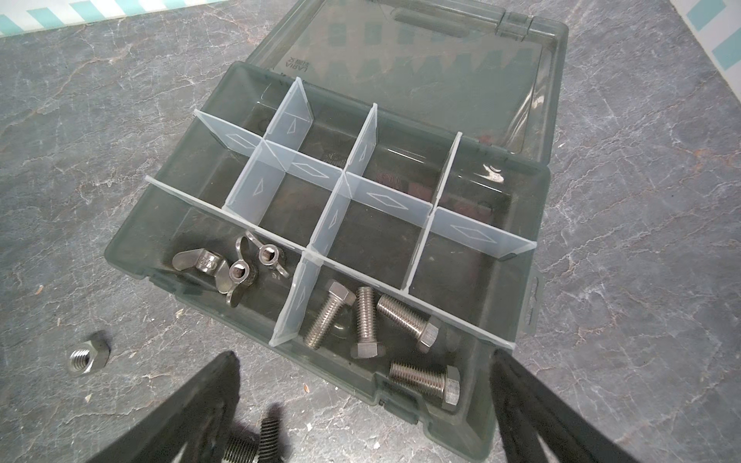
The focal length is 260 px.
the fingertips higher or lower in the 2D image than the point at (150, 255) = lower
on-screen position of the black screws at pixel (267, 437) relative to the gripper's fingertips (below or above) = below
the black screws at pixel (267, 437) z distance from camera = 189 mm
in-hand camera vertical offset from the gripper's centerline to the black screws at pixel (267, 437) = down 129 mm
